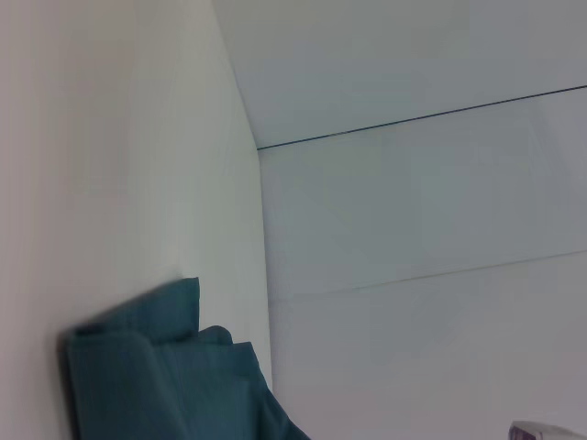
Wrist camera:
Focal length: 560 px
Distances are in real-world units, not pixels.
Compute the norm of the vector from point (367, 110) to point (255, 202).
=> 31.2 cm
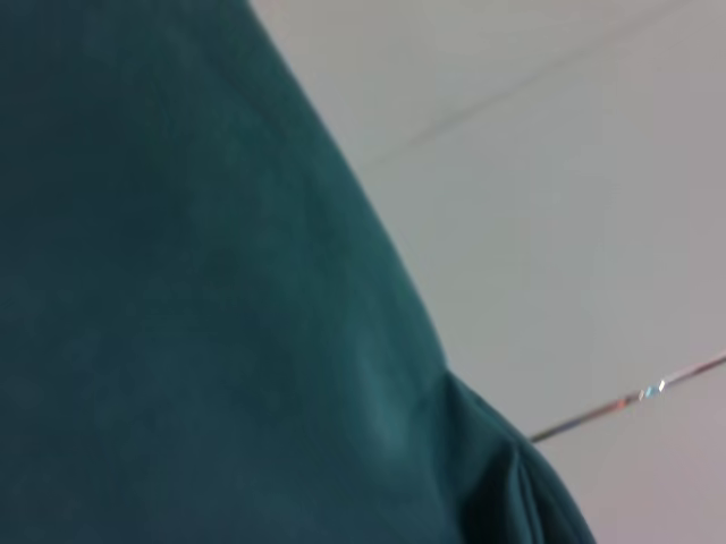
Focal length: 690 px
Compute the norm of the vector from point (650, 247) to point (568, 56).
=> 23.8 cm
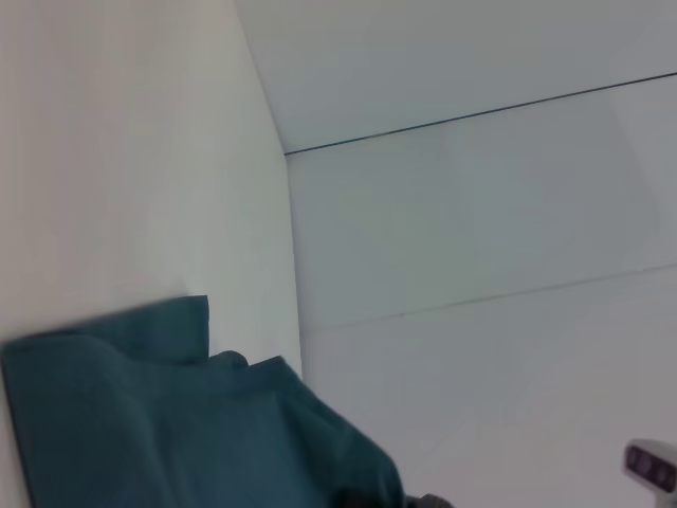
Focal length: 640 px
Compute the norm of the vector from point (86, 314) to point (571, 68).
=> 100.8 cm
